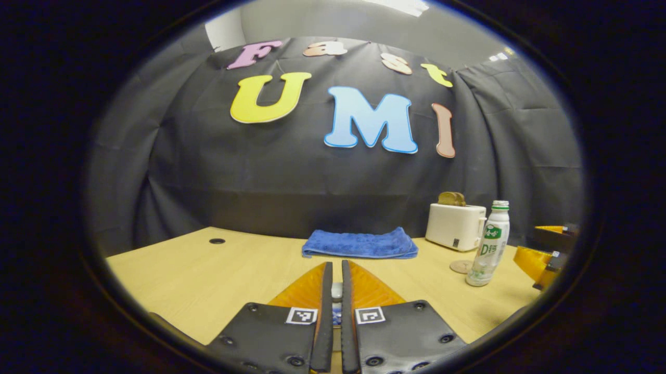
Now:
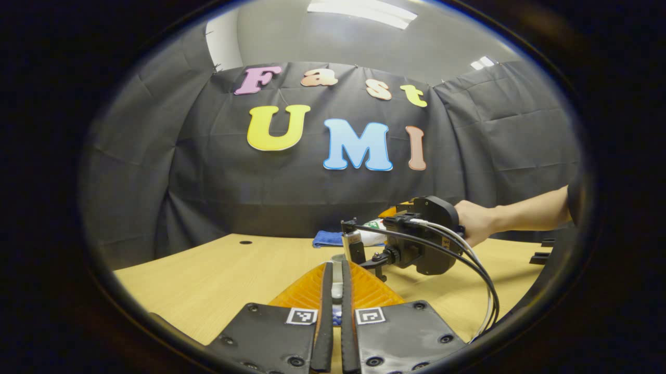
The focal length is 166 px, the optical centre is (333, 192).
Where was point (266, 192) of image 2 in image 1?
[247, 177]
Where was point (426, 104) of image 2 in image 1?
[452, 84]
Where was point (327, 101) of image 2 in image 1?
[333, 69]
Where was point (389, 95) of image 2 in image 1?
[409, 70]
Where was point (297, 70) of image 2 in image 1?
[300, 44]
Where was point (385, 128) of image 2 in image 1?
[407, 101]
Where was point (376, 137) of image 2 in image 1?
[396, 111]
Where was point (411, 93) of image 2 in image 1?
[434, 72]
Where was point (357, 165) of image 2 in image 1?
[370, 143]
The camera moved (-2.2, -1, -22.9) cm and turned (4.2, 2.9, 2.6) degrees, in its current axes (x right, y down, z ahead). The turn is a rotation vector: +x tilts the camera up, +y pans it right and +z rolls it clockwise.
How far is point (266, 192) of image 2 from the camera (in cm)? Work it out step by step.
Match in image 1: (247, 177)
Lens distortion: too large to triangulate
Estimated depth ≈ 78.5 cm
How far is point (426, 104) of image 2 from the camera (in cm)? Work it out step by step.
Match in image 1: (452, 84)
Lens distortion: too large to triangulate
Estimated depth ≈ 96.0 cm
